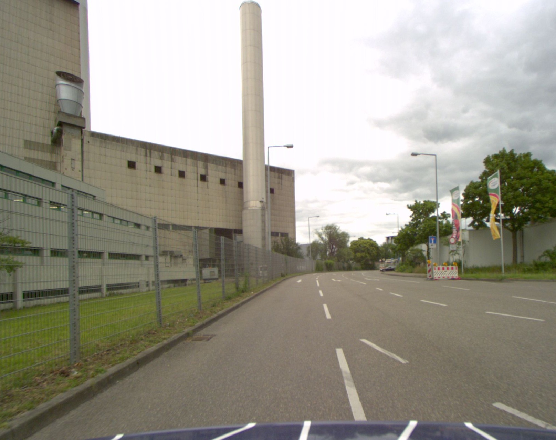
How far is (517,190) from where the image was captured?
80.2 ft

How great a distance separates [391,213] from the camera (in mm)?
59931

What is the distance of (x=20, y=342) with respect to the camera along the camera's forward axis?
6460mm

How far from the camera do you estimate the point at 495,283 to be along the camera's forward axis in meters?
17.5

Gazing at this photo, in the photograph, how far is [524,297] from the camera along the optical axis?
36.1ft

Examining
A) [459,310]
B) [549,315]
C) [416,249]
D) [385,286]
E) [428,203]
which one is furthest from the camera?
[416,249]

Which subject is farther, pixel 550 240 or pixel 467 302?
pixel 550 240

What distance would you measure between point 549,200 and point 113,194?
67.4 meters

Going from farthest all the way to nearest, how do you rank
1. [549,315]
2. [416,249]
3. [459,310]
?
[416,249]
[459,310]
[549,315]

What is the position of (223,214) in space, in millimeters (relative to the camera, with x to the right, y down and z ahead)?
(-12814, -1000, 78211)

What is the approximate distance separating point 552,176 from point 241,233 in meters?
65.3

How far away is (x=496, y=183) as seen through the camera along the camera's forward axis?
22.8 m

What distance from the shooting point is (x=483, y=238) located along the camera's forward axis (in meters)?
29.5

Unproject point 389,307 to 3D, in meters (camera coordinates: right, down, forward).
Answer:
(3.88, 3.00, 10.24)

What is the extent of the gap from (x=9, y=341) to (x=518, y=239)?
109 feet

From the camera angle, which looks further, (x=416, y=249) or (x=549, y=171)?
(x=416, y=249)

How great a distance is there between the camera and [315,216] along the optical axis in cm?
6545

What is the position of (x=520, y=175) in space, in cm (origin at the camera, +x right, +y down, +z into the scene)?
(1990, -368, 2474)

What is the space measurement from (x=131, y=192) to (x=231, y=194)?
22.3 m

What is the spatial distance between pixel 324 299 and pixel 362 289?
182 inches

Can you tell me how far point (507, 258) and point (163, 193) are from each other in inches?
2475

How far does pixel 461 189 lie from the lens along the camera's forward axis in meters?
26.0

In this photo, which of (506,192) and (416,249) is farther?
(416,249)
